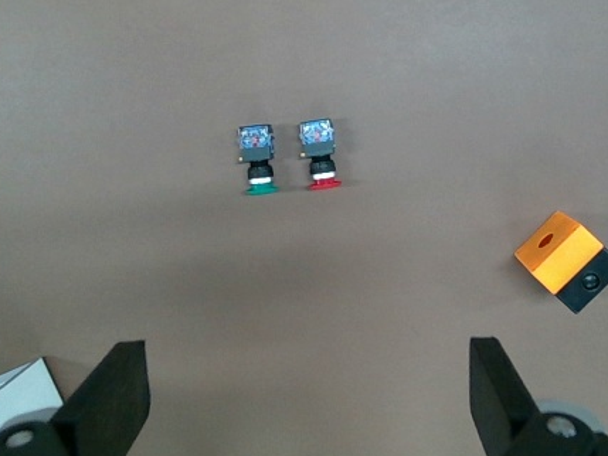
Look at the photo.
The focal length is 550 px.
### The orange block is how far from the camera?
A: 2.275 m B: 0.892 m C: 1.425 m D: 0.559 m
D

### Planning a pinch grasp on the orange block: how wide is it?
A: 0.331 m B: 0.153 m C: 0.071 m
C

